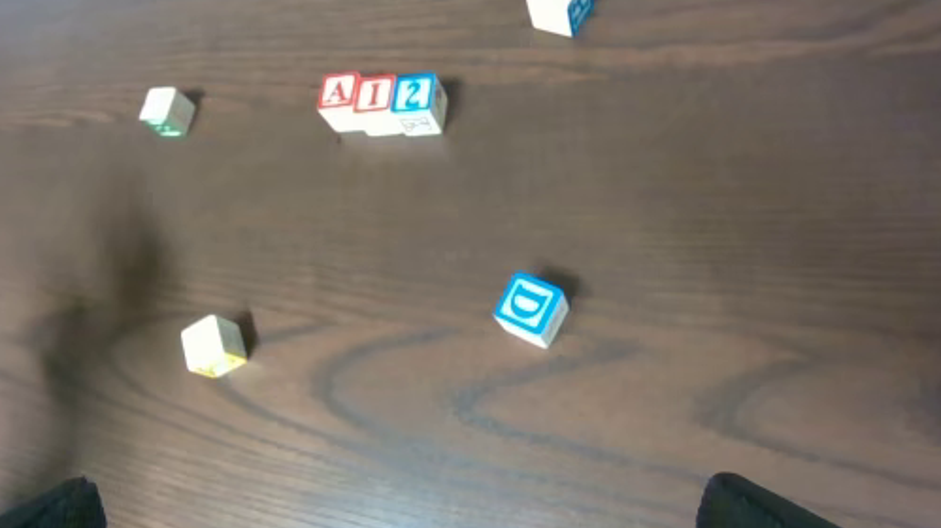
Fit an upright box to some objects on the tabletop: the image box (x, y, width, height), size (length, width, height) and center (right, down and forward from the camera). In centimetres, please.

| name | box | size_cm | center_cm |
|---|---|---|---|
| small letter cube | [494, 273, 76, 76] | [3.3, 3.3, 3.0] | [3.6, 3.0, 35.9] |
| small letter cube | [392, 74, 55, 62] | [3.0, 3.0, 3.1] | [-3.3, -10.9, 43.4] |
| small letter cube | [181, 315, 66, 62] | [3.5, 3.4, 3.0] | [-17.8, 6.0, 41.1] |
| small letter cube | [355, 74, 47, 62] | [3.2, 2.5, 3.1] | [-6.3, -11.2, 44.4] |
| small letter cube | [317, 72, 45, 60] | [3.2, 2.8, 3.0] | [-9.1, -11.8, 45.6] |

